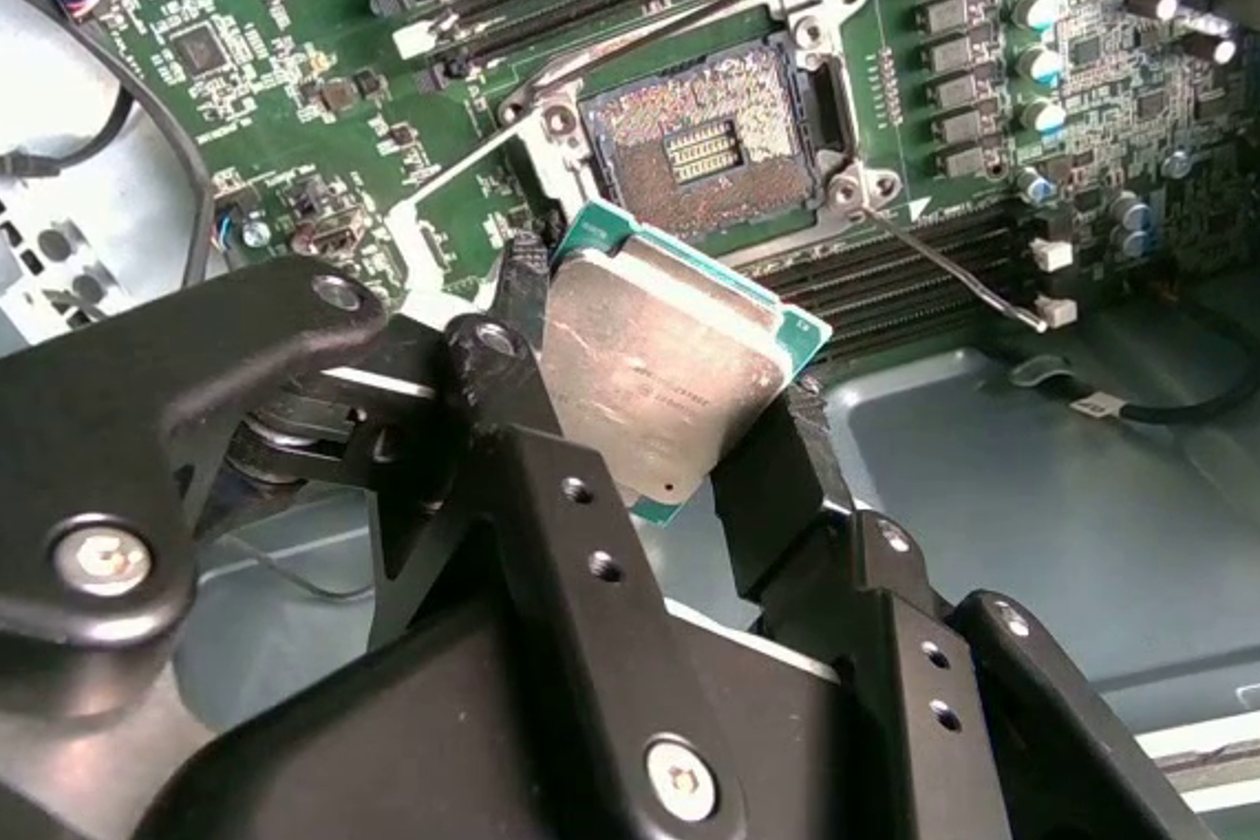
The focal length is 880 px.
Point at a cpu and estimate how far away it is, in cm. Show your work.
Position in the image: (660, 373)
Opposite edges: (554, 259), (745, 429)
Size in pixels = √((745 − 554)² + (429 − 259)²) = 256 px
Real size ≈ 4.3 cm
Distance = focal length × real size / size in pixels = 880 × 4.3 / 256 = 14.8 cm
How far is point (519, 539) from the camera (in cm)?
8.3
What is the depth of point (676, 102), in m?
0.240
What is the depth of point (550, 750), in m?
0.067
